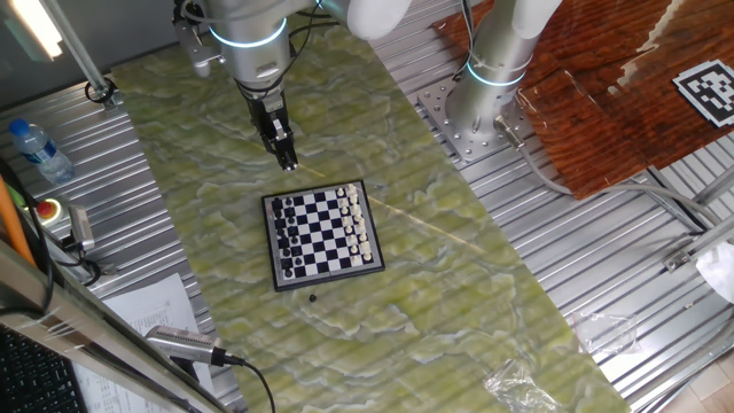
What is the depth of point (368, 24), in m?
0.630
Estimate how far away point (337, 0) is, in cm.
62.7
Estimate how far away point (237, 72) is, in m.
0.731
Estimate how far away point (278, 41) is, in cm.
70.2
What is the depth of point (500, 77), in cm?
106.3
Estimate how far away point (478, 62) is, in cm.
106.1
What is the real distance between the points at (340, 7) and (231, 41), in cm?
15.8
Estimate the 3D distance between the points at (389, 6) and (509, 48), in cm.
44.3
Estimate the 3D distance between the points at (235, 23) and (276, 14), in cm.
5.4
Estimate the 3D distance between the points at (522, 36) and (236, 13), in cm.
55.7
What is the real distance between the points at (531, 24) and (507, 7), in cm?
5.7
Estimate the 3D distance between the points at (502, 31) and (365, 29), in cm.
43.0
